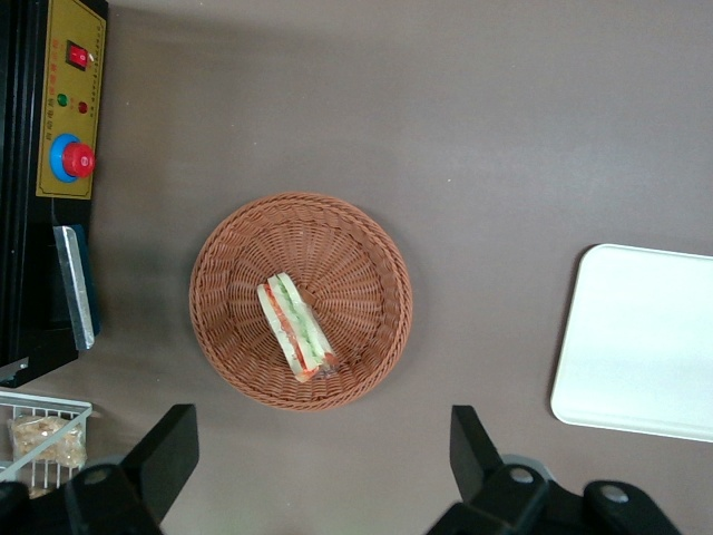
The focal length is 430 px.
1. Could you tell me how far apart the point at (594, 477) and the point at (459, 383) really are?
10.0 in
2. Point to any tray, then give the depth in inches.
(645, 336), 23.7 in
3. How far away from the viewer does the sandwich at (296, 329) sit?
21.0 in
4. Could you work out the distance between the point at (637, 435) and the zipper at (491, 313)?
No zipper in view, so I can't say.
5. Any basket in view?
yes
